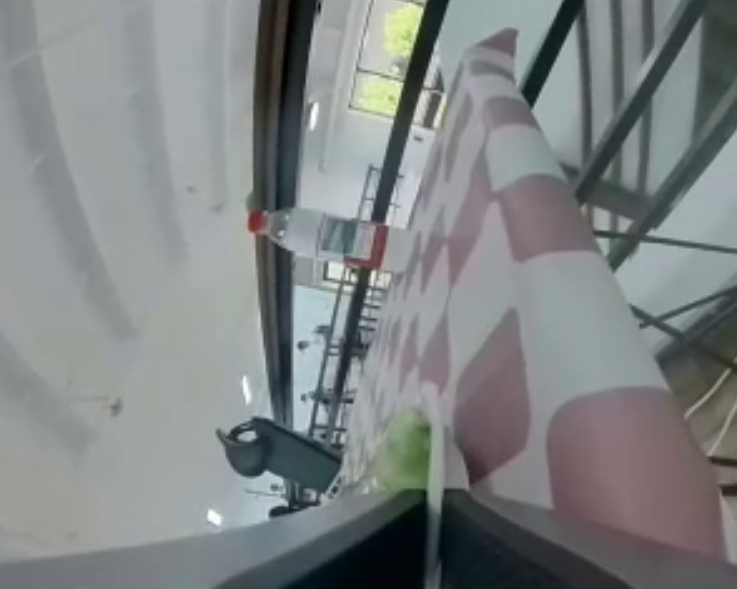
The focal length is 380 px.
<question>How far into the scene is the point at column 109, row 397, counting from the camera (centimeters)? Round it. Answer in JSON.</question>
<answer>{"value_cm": 400}</answer>
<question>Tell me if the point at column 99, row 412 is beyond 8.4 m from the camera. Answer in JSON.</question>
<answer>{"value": false}</answer>
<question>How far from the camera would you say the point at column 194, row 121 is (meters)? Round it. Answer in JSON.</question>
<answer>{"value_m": 4.79}</answer>
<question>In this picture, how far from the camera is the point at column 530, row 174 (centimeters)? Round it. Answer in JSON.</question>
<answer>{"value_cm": 19}</answer>
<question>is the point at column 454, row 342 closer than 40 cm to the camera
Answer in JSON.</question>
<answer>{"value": true}</answer>
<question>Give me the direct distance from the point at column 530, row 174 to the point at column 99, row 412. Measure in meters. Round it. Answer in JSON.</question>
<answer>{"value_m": 4.99}</answer>
